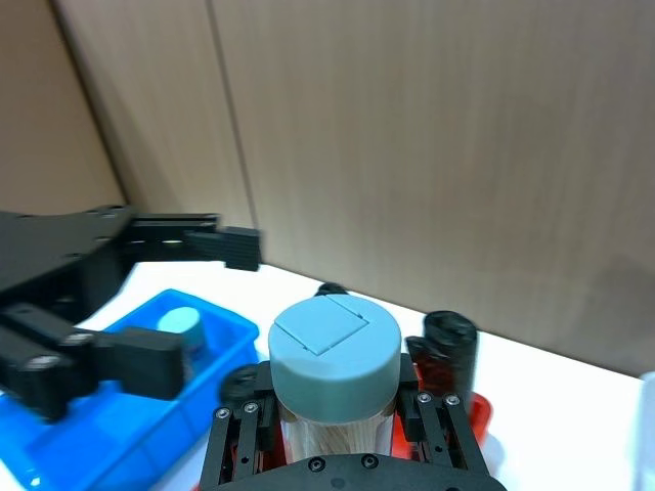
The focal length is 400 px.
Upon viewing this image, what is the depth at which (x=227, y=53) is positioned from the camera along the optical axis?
1.809 ft

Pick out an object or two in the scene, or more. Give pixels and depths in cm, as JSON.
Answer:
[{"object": "jar", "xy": [335, 369], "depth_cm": 12.2}]

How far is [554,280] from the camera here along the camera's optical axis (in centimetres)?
45.1

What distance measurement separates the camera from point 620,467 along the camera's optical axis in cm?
37.0

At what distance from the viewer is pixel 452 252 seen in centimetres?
50.6

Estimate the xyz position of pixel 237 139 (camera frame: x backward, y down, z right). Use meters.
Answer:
(-0.621, -0.164, -0.135)

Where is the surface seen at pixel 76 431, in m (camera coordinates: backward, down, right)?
(-0.455, 0.211, -0.284)

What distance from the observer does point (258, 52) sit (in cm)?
52.3

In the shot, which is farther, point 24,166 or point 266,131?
point 24,166

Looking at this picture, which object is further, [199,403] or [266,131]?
[266,131]

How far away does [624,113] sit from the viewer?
13.53 inches

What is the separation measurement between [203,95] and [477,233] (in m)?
0.450

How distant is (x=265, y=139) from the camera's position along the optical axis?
59.0cm

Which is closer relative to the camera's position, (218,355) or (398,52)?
(398,52)

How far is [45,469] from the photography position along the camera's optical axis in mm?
420

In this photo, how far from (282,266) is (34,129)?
0.518 metres

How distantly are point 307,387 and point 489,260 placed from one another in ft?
1.363

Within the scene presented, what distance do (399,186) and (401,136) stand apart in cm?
6.3
